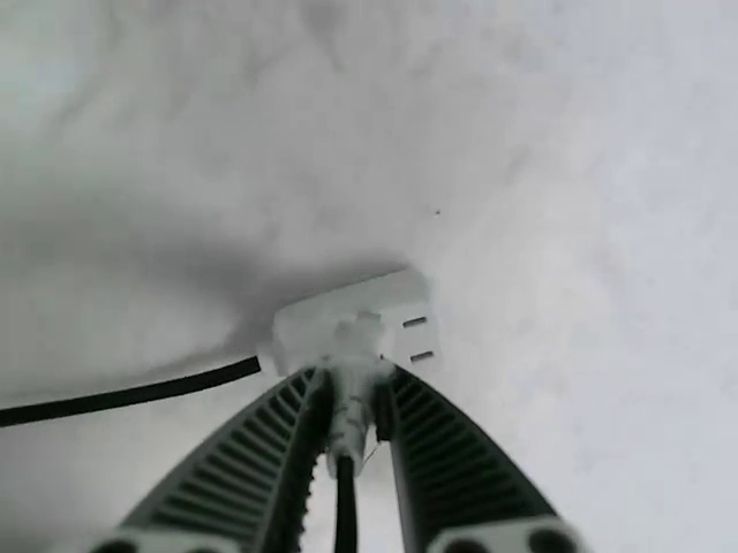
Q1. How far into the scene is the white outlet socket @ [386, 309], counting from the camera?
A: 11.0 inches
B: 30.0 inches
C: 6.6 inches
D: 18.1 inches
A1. C

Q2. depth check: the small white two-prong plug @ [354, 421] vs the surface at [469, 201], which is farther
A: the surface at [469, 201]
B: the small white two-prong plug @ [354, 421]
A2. A

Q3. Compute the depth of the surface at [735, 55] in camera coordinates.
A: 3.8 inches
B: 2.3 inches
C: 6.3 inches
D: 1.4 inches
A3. C

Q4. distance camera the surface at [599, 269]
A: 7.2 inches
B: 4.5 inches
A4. A

